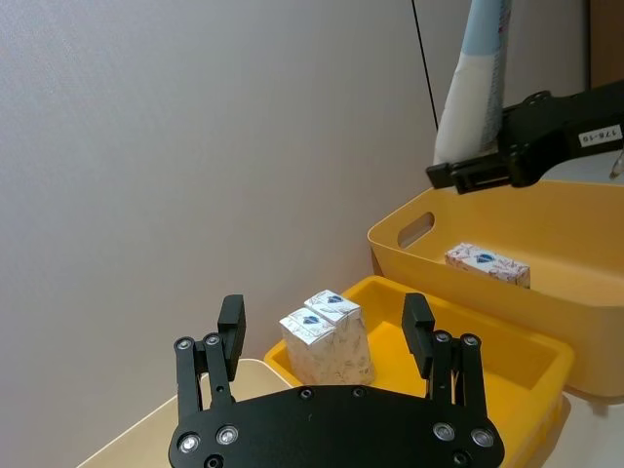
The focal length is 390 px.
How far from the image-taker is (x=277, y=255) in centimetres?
44.0

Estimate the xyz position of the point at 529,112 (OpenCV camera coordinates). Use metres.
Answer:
(0.154, -0.086, 0.267)

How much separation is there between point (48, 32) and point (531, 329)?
0.463 metres

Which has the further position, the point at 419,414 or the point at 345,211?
the point at 345,211

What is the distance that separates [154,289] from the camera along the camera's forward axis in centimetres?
36.9

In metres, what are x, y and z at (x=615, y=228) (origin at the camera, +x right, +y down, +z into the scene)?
(0.343, -0.008, 0.428)

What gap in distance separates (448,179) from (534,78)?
52.8cm

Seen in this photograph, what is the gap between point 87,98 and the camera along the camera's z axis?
12.16 inches

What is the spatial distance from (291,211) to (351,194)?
0.294ft

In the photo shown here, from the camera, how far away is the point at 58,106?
299 millimetres

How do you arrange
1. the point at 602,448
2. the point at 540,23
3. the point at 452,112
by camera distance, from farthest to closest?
the point at 540,23
the point at 602,448
the point at 452,112

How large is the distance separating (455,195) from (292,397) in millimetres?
511

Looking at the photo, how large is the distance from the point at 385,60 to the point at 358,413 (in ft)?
1.484

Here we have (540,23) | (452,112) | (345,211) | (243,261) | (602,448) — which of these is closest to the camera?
(452,112)

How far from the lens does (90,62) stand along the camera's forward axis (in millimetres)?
305

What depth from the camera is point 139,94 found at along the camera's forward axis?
0.329 meters

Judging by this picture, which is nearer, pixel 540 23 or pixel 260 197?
pixel 260 197

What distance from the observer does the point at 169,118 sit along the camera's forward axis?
13.66 inches

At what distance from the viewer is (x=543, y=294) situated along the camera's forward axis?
30.9 cm

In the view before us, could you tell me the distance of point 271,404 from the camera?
12.8 cm

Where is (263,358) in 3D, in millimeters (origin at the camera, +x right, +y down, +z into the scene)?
(-56, 146, 456)

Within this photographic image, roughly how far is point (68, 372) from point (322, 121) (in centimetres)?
35.6
